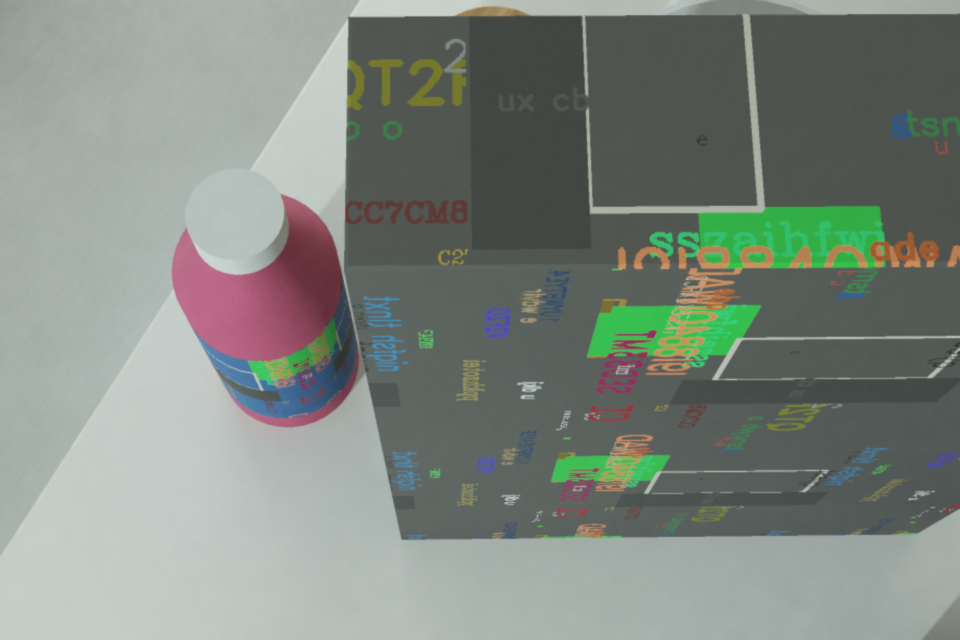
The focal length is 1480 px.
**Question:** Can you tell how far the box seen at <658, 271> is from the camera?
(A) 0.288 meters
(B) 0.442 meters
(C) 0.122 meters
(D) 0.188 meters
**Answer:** A

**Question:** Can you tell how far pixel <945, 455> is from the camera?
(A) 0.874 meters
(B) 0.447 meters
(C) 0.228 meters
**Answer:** B

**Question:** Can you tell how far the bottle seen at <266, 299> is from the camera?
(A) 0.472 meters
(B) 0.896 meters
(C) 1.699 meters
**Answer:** A

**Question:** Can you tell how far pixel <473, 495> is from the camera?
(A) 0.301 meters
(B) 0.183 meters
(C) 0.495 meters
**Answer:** C

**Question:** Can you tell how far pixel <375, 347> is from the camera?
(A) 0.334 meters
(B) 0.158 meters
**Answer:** A

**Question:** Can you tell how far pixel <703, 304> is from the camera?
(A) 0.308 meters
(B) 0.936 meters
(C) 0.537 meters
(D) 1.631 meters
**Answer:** A

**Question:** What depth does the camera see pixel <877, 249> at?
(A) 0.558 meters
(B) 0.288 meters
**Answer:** B

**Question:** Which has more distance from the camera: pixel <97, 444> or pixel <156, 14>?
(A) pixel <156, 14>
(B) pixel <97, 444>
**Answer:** A

